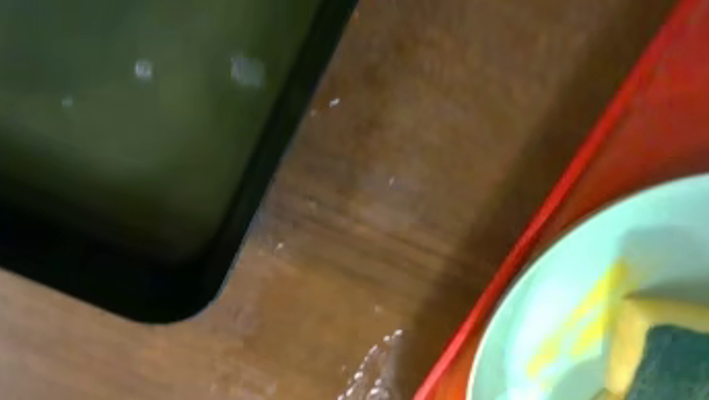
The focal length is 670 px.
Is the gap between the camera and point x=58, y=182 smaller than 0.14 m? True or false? False.
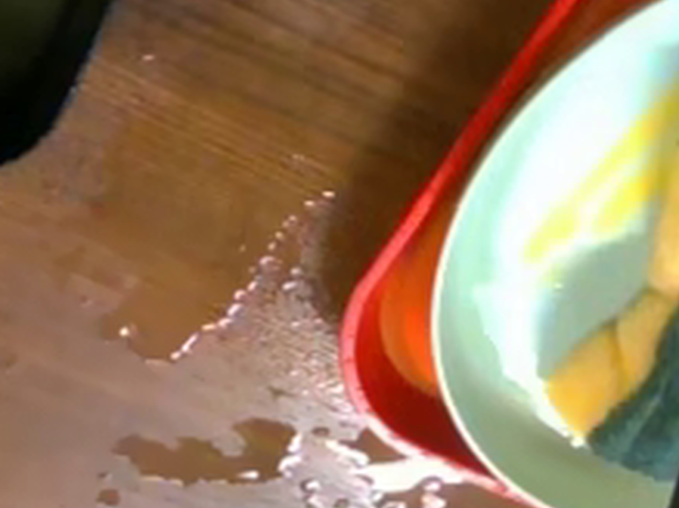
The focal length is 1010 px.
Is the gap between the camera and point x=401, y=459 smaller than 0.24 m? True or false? False.
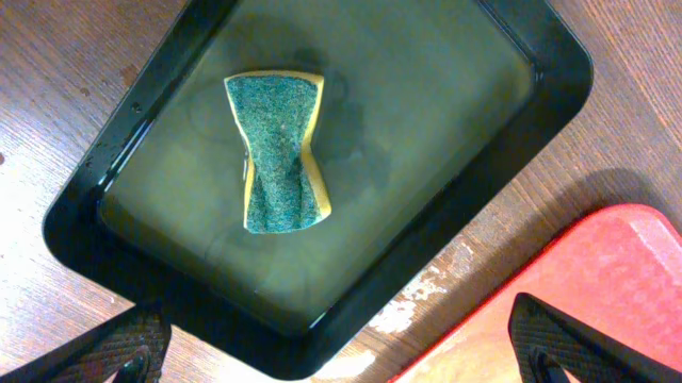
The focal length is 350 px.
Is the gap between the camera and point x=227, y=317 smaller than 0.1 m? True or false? False.
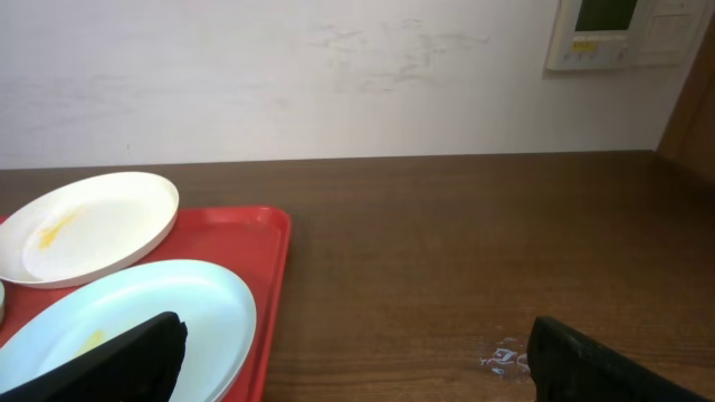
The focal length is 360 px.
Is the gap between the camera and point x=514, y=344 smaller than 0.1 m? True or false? False.
